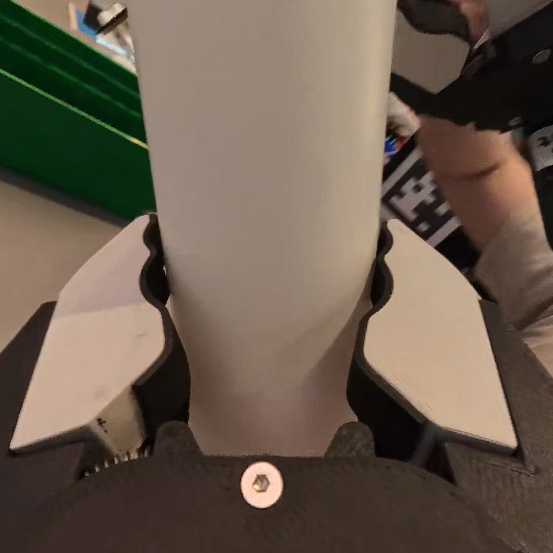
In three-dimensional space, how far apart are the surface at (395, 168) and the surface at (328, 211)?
842 millimeters

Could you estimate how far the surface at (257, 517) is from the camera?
50 millimeters

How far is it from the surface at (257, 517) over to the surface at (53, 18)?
1128 millimeters

